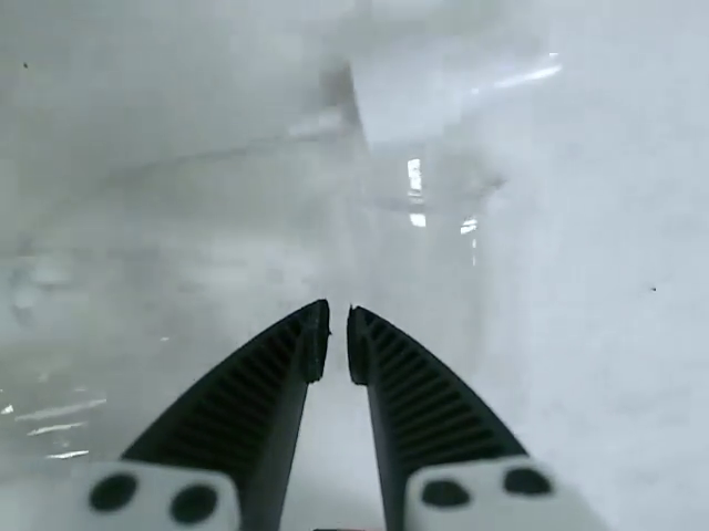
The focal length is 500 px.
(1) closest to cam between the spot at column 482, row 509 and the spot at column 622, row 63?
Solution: The spot at column 482, row 509.
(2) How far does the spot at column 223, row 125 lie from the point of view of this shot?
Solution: 5.2 inches.
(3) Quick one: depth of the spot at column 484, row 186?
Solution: 5.4 inches.
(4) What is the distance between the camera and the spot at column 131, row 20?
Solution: 4.7 inches.
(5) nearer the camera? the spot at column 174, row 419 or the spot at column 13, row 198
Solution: The spot at column 174, row 419.
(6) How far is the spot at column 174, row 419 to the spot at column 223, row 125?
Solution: 3.0 inches.
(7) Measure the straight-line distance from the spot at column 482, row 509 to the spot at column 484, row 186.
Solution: 3.4 inches.
